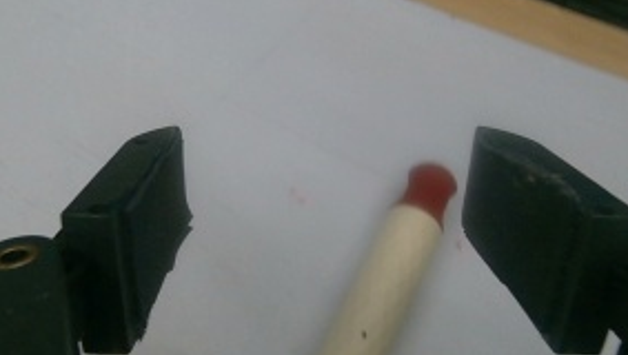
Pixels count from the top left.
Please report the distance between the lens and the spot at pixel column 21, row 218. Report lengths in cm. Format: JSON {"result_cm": 19.4}
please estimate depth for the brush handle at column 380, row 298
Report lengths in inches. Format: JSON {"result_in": 6.9}
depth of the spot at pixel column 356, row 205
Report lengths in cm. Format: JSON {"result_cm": 22.0}
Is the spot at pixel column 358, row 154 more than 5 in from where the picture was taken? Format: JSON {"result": true}
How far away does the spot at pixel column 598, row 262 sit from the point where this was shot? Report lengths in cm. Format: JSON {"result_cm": 7.3}
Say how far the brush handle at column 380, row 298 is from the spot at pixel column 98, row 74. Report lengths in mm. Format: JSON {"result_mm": 185}
